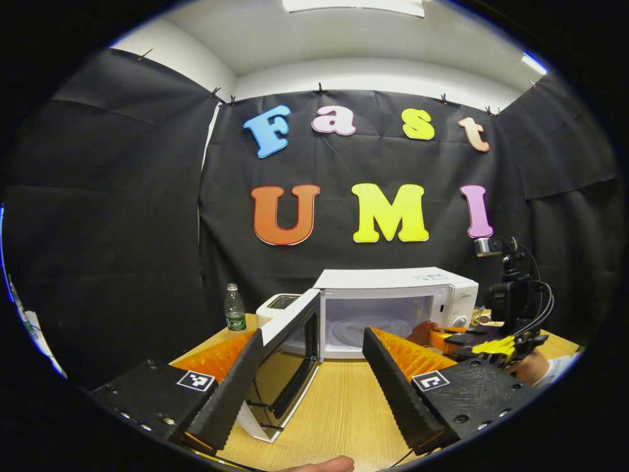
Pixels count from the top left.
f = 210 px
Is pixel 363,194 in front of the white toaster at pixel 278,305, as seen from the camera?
no
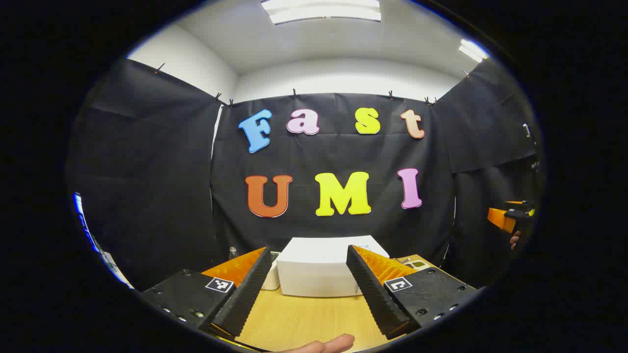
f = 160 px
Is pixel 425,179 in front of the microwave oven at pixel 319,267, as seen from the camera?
no
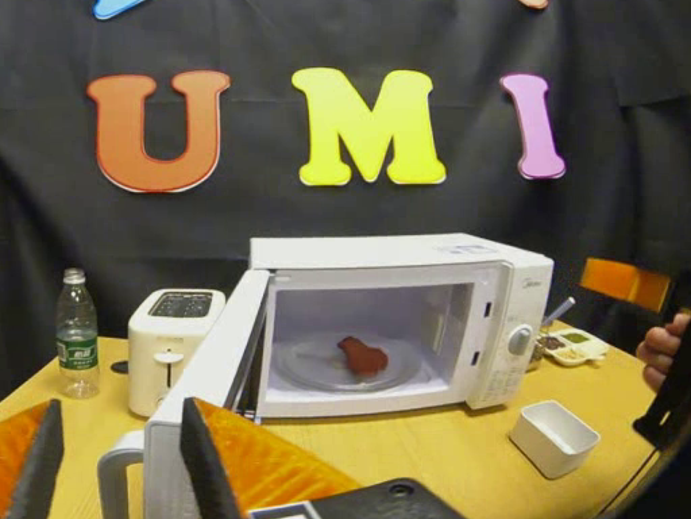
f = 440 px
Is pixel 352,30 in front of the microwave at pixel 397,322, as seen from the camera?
no
